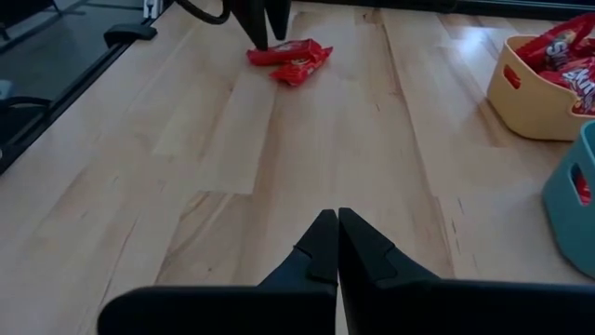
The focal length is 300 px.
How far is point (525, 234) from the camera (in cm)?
21.5
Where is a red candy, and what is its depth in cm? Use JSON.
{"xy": [294, 73], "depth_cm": 33.1}
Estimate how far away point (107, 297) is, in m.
0.175
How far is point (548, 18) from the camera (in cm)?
49.8
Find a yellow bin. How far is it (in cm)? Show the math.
Position in the image: (532, 102)
Opposite edges: (501, 53), (565, 139)
Apparent span = √((565 − 501)² + (139 − 53)²) = 107 px
Actual span ≈ 9.8 cm
Distance from the camera = focal length × actual span ÷ apparent span = 300 × 9.8 ÷ 107 = 27.5 cm
